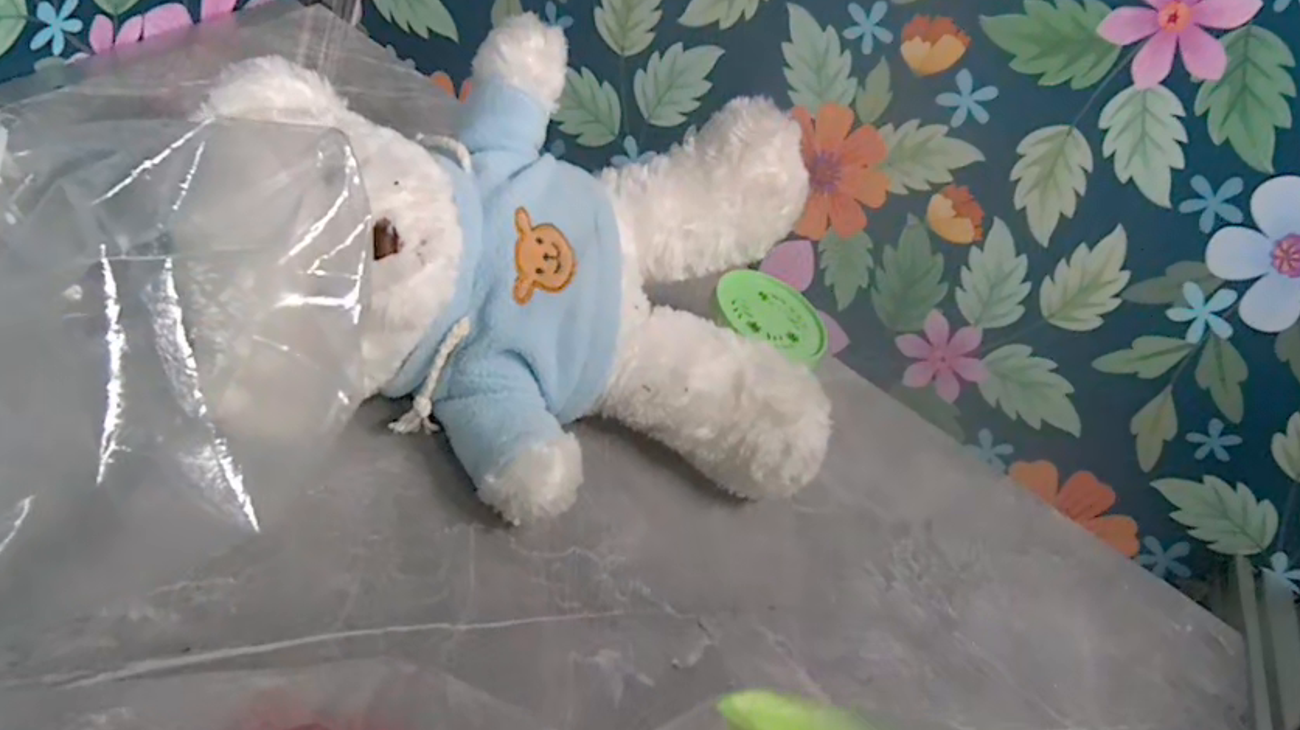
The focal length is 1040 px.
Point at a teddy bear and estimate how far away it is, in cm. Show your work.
Location: (521, 330)
Edges: (495, 28), (548, 516)
Size in the image = √((548 - 495)² + (516 - 28)²) = 491 px
Actual size ≈ 21.0 cm
Distance from the camera = focal length · actual size / size in the image = 1040 · 21.0 / 491 = 44.5 cm
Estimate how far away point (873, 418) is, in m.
0.629
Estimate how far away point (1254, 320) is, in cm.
62.3
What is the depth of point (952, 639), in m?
0.529
